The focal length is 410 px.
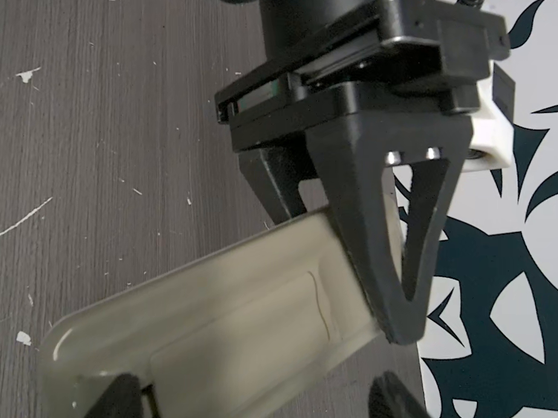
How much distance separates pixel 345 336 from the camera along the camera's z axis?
14.1 cm

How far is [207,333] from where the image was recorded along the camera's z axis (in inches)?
4.40

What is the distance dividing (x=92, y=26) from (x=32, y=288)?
0.225m

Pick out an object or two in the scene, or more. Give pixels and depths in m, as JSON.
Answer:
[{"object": "battery cover", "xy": [238, 360], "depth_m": 0.116}]

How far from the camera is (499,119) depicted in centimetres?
19.6

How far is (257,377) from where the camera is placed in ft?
0.391

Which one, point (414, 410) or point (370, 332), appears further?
point (370, 332)

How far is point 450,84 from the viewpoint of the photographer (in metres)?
0.129

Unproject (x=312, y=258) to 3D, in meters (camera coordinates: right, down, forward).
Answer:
(0.010, 0.014, 0.135)

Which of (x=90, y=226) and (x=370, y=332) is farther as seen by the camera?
(x=90, y=226)

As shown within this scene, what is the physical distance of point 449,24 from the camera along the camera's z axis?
11.4 centimetres

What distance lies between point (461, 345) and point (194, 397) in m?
0.683

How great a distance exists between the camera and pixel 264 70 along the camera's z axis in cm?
14.7

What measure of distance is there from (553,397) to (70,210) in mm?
668

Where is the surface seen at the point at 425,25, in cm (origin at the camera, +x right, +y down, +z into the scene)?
(4.0, -4.7, 10.8)

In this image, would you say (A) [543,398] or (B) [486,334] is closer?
(A) [543,398]

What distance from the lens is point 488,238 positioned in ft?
2.224

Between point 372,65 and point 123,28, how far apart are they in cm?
34.5
